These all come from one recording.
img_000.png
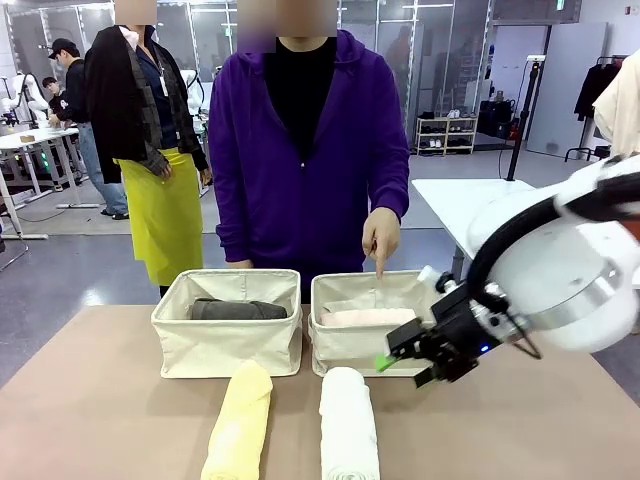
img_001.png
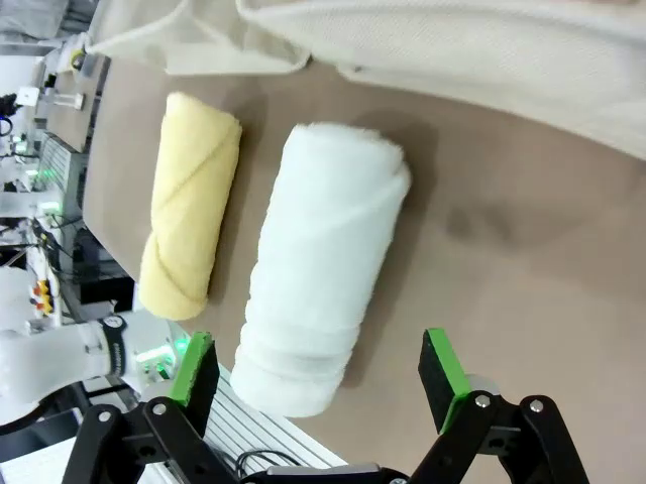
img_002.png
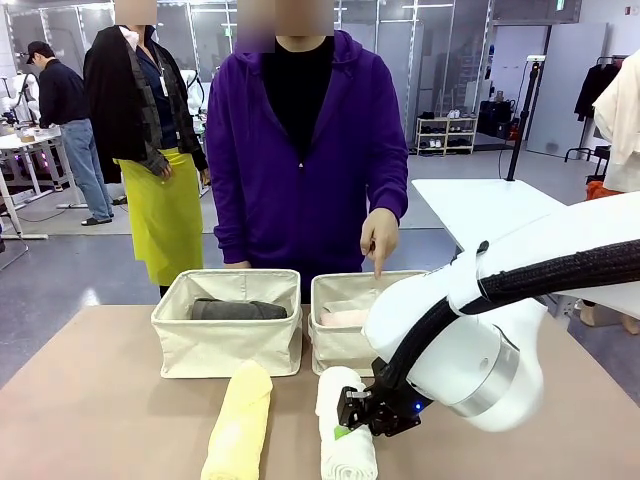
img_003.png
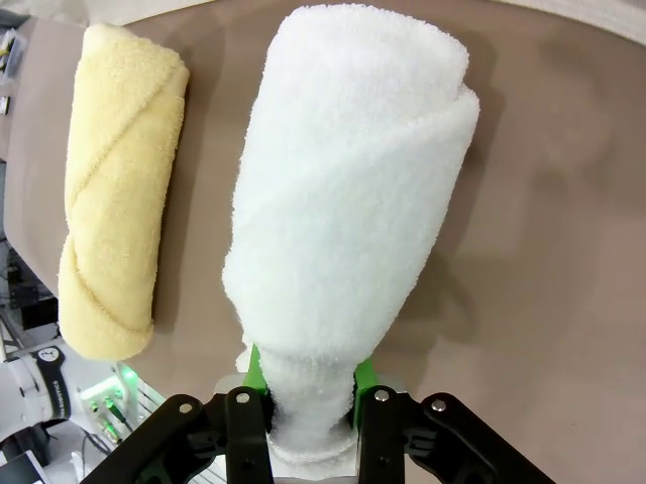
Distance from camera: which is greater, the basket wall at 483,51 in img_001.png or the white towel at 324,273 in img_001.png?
The white towel
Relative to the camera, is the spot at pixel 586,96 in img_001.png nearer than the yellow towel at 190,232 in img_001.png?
Yes
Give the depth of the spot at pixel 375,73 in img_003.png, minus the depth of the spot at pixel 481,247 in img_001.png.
-128 millimeters
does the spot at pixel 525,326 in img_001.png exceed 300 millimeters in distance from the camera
No
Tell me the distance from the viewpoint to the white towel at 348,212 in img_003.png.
104 millimeters
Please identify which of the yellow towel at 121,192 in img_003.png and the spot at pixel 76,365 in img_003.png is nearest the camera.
The yellow towel at 121,192 in img_003.png
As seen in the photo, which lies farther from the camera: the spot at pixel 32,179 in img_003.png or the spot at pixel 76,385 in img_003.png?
The spot at pixel 76,385 in img_003.png
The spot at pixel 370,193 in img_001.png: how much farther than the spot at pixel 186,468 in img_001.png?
144 millimeters
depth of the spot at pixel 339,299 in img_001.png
230 millimeters
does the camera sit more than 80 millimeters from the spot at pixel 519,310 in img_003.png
Yes
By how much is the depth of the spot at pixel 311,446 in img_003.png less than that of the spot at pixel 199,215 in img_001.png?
199 millimeters
